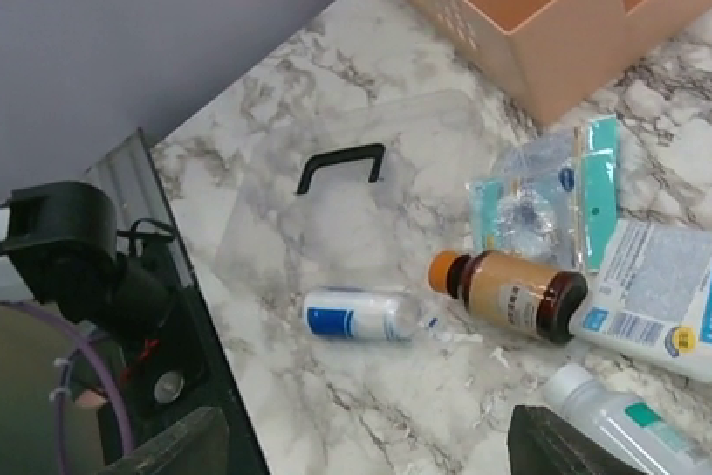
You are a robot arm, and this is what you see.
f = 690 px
(1) If a robot told to pick up whichever of the brown bottle at (503, 289) or the black handle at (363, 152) is on the left grabbed the wrong one, which did it grab?
Solution: the brown bottle
(2) A robot computes the horizontal offset from the black handle to the brown bottle at (503, 289) in image pixels, with x increasing rightward. Is that offset negative or positive?
Solution: positive
(3) If the small white plastic bottle at (615, 419) were put where the black handle is and the black handle where the small white plastic bottle at (615, 419) is, would the black handle be moving toward the camera?
Solution: yes
